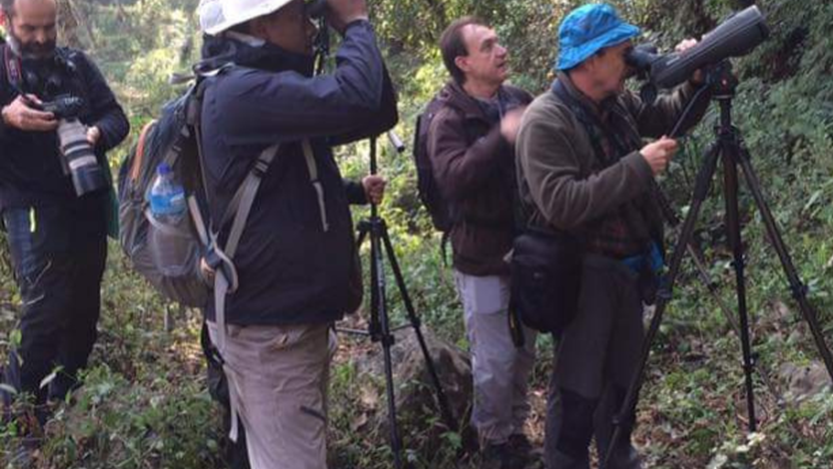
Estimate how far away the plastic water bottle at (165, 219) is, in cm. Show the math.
Edge pixels: (160, 163), (178, 276)
Actual span ≈ 38.2 cm
Span in the image = √((178 − 160)² + (276 − 163)²) = 114 px
Focal length ≈ 930 px
Distance = focal length × actual span / span in the image = 930 × 38.2 / 114 = 311.6 cm
